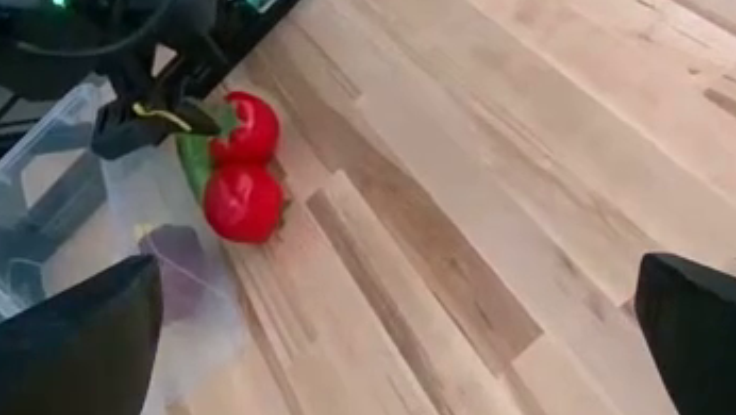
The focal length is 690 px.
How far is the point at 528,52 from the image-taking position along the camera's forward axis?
53.9cm

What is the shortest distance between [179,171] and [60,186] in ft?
0.42

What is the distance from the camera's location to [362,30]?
2.149ft

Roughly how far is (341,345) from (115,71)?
25.6cm

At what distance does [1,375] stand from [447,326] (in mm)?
432

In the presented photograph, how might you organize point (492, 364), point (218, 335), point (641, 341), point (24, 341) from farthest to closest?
point (218, 335)
point (492, 364)
point (641, 341)
point (24, 341)

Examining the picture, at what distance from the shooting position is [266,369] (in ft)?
1.82

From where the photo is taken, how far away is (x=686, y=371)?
0.318ft

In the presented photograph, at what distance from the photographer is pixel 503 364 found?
454 mm

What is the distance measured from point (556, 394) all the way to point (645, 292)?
34.3 cm

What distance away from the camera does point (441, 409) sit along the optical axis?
0.46 m

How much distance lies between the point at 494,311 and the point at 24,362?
0.42 m

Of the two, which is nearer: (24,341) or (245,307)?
(24,341)

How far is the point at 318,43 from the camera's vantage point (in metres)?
0.68

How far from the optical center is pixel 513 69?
1.773ft

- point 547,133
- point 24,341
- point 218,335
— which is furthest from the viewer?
point 218,335

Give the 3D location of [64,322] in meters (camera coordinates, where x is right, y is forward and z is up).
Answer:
(-0.035, 0.080, -0.013)

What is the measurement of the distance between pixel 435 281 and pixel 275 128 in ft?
0.72

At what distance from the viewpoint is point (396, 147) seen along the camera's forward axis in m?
0.57

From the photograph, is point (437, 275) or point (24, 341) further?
point (437, 275)

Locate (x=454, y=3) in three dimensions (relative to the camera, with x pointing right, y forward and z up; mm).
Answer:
(76, 605, 182)

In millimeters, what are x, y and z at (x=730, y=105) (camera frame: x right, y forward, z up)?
(230, 439, 65)
